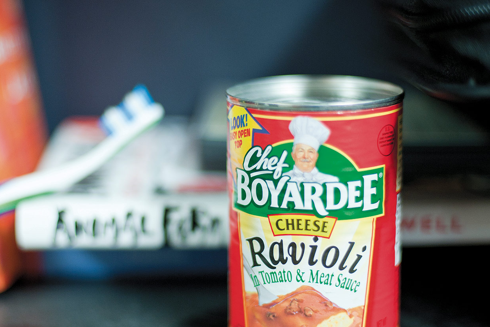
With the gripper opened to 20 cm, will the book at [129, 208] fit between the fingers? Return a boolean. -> True
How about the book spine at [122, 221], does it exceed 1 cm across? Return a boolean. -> True
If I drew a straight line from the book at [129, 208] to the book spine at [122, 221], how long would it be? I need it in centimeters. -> 0.7 cm
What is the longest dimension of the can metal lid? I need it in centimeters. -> 7.8 cm
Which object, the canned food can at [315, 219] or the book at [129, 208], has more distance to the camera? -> The book
